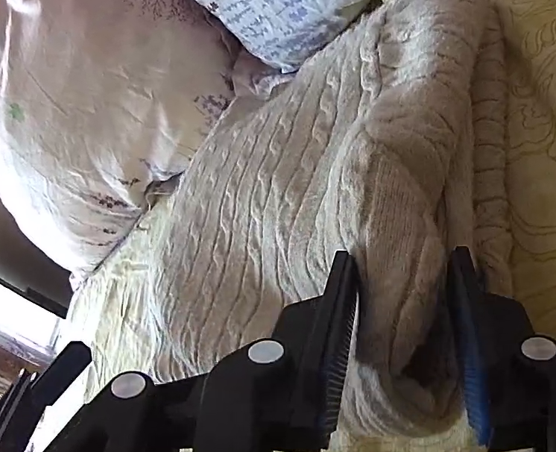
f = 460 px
In camera coordinates, the spot at pixel (56, 129) has a depth of 17.9 inches.
In this photo, of the spot at pixel (287, 323) and the spot at pixel (293, 435), the more distant one is the spot at pixel (287, 323).
The range from the camera to the spot at pixel (428, 80) is 6.0 inches.
Checking the spot at pixel (221, 294) against the spot at pixel (378, 383), the farther from the camera turns out to be the spot at pixel (221, 294).
The 3D distance between the spot at pixel (287, 323) and the spot at pixel (56, 129) comes to 17.7 inches.
